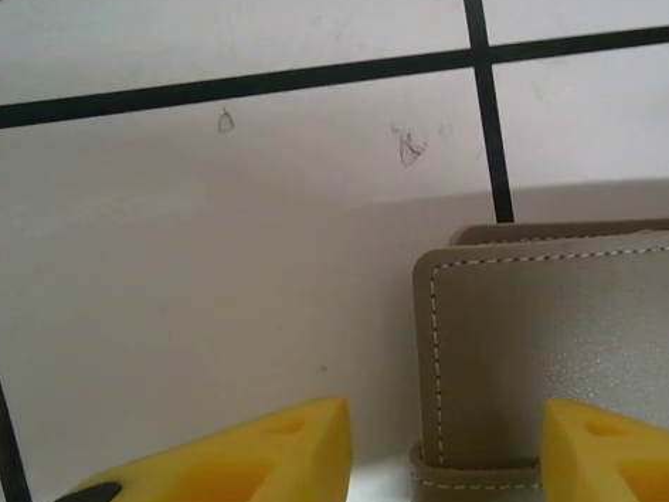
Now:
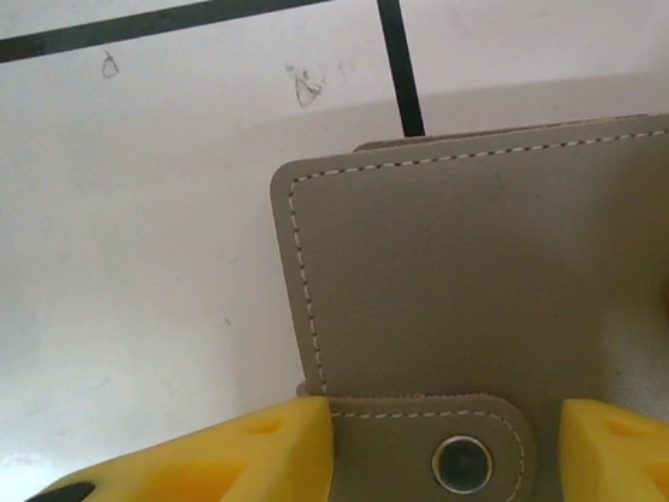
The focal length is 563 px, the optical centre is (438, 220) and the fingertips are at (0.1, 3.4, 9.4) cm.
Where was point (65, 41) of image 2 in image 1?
[187, 95]
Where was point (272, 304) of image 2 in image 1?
[377, 363]
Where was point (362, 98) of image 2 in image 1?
[458, 161]
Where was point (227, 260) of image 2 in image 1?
[327, 309]
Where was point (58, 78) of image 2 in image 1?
[175, 130]
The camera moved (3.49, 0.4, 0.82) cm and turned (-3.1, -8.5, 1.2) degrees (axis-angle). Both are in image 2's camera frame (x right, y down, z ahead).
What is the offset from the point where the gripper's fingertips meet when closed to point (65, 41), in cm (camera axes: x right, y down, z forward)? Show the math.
In image 1: (187, 95)
Lens distortion: small
Without the rotation = (187, 95) rotated by (3.1, 8.5, -1.2) degrees = (276, 74)
Disparity in x = 276 - 65 = 211 px
Pixels from centre = 276 - 438 = -162 px
Depth = (focal length * move right - pixels from centre * move ahead) / disparity = (563 * 3.49 - (-162) * 0.82) / 211 = (1964.87 - (-132.84)) / 211 = 2097.71 / 211 = 9.9 cm
Right of the camera = (x - centre x) * depth / focal length = (65 - 438) * 9.9 / 563 = -6.6 cm
Down from the camera = (y - centre y) * depth / focal length = (41 - 220) * 9.9 / 563 = -3.1 cm
From the fingertips = (right, down, depth) - fingertips = (-6.6, -3.1, 9.9) - (0.1, 3.4, 9.4) = (-6.7, -6.5, 0.5) cm
Is that point where the fingertips would close? no
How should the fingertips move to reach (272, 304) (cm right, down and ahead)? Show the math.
In image 1: (377, 363)
Lens distortion: small
Without the rotation = (377, 363) rotated by (3.1, 8.5, -1.2) degrees = (464, 331)
Disparity in x = 464 - 272 = 192 px
Pixels from centre = 464 - 438 = 26 px
Depth = (focal length * move right - pixels from centre * move ahead) / disparity = (563 * 3.49 - 26 * 0.82) / 192 = (1964.87 - 21.32) / 192 = 1943.55 / 192 = 10.1 cm
Right of the camera = (x - centre x) * depth / focal length = (272 - 438) * 10.1 / 563 = -3.0 cm
Down from the camera = (y - centre y) * depth / focal length = (304 - 220) * 10.1 / 563 = 1.5 cm
From the fingertips = (right, down, depth) - fingertips = (-3.0, 1.5, 10.1) - (0.1, 3.4, 9.4) = (-3.1, -1.9, 0.7) cm
Is that point where the fingertips would close? maybe
